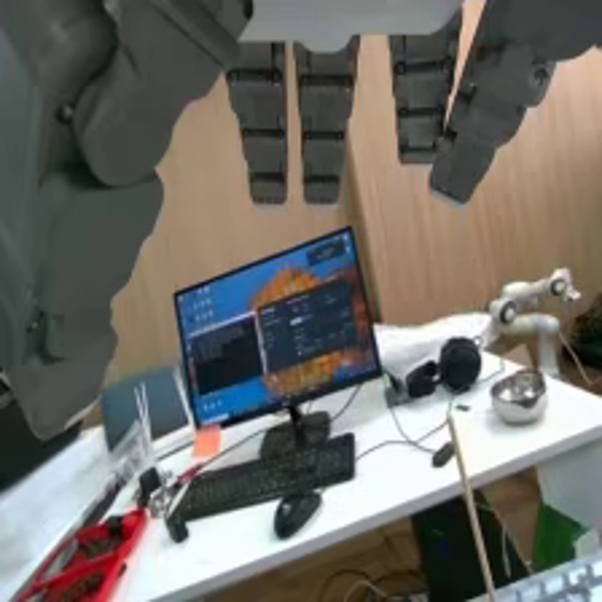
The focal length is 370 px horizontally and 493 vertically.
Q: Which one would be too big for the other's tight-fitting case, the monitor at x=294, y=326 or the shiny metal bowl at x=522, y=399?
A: the monitor
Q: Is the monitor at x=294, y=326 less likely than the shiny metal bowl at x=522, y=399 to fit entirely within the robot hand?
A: yes
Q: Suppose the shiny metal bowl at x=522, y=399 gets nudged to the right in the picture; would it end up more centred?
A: no
